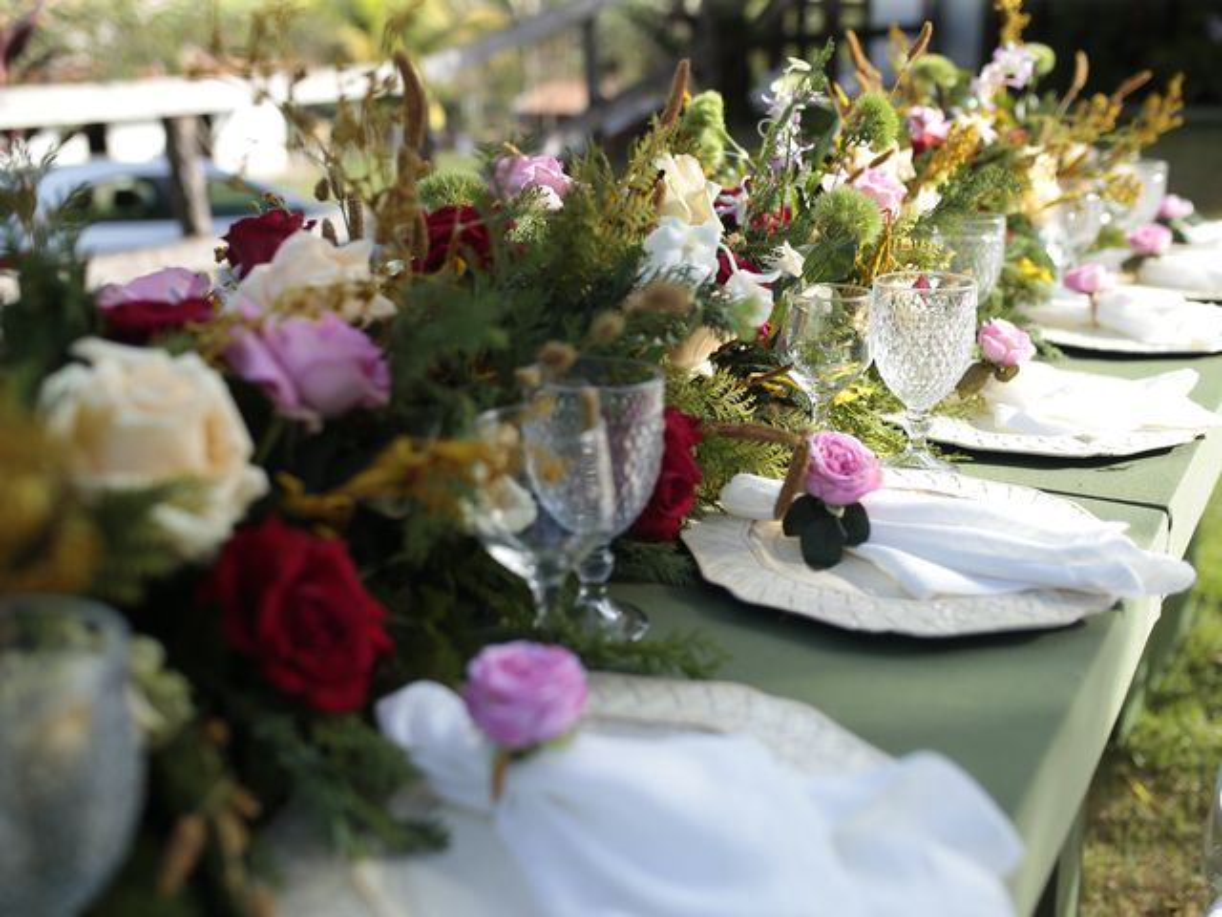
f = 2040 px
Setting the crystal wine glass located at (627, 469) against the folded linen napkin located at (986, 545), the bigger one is the folded linen napkin.
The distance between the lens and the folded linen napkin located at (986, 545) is 5ft.
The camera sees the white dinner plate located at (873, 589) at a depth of 5ft.
